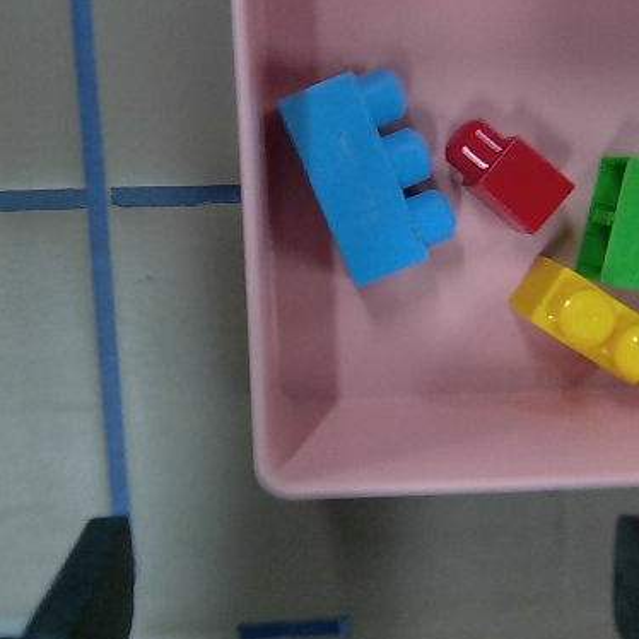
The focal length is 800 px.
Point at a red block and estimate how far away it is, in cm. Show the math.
Pixel: (504, 171)
Opposite edges: (456, 130), (552, 213)
Size in pixels = √((552 − 456)² + (213 − 130)²) = 127 px
Real size ≈ 5.8 cm
Distance = focal length × real size ÷ size in pixels = 800 × 5.8 ÷ 127 = 36.5 cm
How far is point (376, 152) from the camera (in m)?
0.358
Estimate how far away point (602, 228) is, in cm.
38.9
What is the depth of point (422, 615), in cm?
44.6
